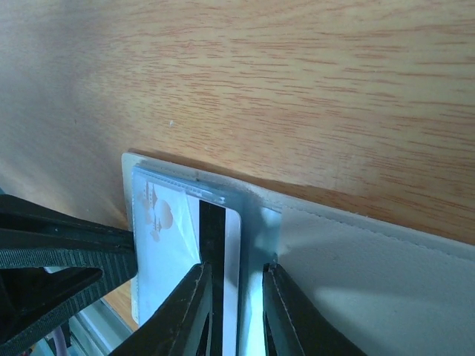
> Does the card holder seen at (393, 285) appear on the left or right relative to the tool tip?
Right
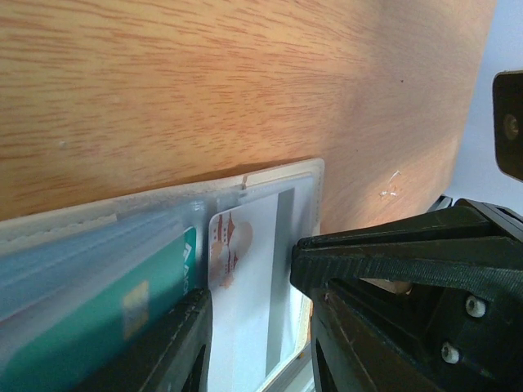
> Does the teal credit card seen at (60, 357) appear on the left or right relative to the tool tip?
Left
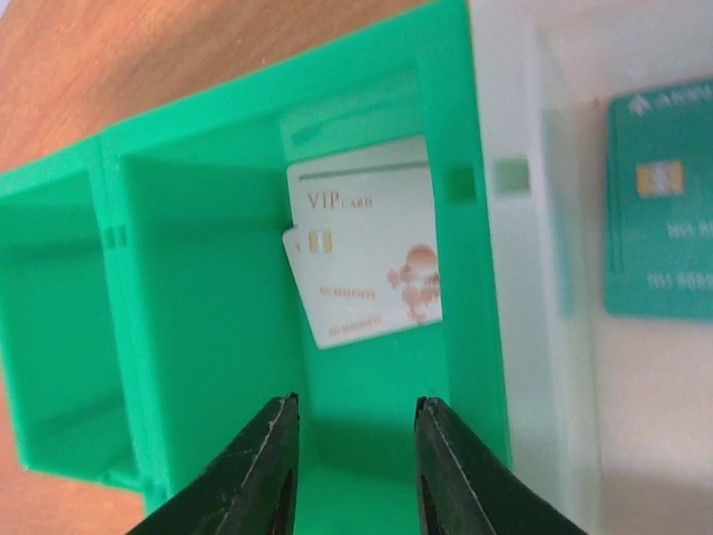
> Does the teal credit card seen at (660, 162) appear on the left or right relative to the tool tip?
Right
